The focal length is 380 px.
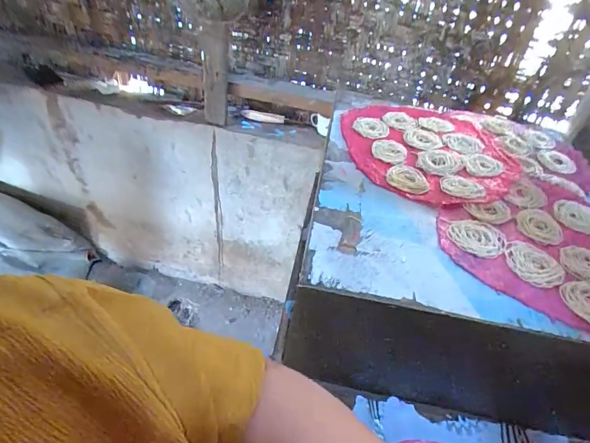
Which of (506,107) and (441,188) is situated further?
(506,107)

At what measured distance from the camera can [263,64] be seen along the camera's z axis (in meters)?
1.118

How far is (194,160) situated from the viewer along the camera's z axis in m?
1.165

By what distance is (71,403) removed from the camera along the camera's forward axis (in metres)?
0.193

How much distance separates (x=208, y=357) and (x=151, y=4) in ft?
3.623

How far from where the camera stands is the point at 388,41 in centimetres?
98.5

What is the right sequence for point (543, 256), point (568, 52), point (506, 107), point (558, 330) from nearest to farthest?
point (558, 330) < point (543, 256) < point (568, 52) < point (506, 107)

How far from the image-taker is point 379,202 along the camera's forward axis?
0.598 metres

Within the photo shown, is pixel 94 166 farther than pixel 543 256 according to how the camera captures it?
Yes

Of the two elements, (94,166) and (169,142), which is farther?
(94,166)

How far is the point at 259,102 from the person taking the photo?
1.098 m

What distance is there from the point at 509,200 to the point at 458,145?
0.168 metres

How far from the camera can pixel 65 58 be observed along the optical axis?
1168 millimetres

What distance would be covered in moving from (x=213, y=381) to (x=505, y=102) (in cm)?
107.4

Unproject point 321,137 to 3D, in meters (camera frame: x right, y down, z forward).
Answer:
(0.078, -0.251, 1.122)

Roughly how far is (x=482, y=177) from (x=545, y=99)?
20.39 inches

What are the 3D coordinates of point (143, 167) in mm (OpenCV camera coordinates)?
(-499, -177, 1240)

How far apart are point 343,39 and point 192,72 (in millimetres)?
427

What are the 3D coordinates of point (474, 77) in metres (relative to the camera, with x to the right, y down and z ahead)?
(0.481, -0.385, 1.006)

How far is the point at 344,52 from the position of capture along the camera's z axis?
1.047 meters

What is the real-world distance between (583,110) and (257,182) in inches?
35.56

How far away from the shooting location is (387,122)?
0.792 m

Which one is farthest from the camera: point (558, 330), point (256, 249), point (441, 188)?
point (256, 249)
